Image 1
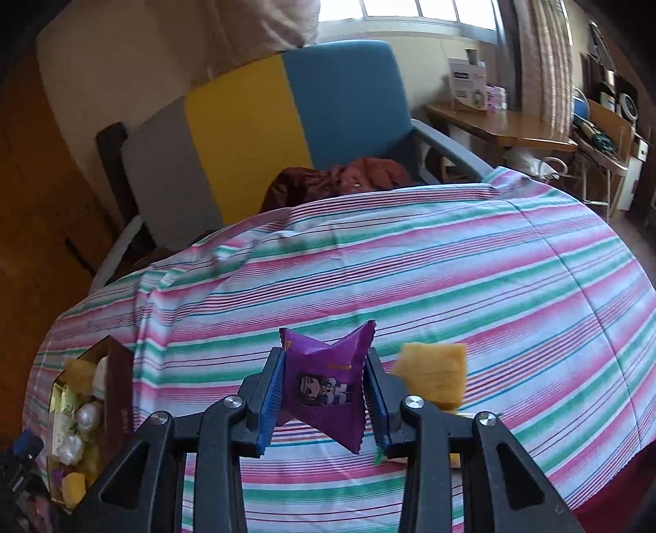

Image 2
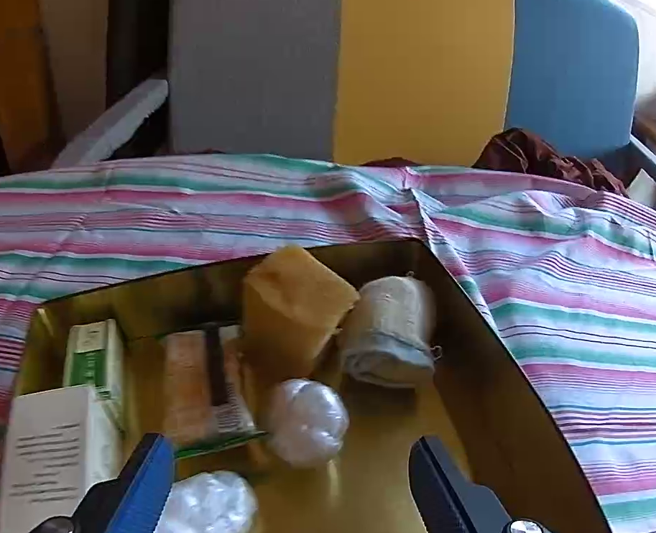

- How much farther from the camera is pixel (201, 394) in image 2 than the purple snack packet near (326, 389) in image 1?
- 5.0 inches
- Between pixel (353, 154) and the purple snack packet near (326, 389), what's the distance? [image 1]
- 32.8 inches
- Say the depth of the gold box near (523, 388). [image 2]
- 8.7 inches
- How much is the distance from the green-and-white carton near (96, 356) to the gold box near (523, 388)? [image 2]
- 10.0 inches
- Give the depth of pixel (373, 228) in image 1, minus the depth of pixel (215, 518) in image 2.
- 8.0 inches
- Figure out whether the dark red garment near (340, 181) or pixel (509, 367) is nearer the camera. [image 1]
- Pixel (509, 367)
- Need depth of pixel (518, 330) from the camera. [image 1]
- 8.6 inches
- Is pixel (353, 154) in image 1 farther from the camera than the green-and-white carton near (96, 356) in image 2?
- Yep
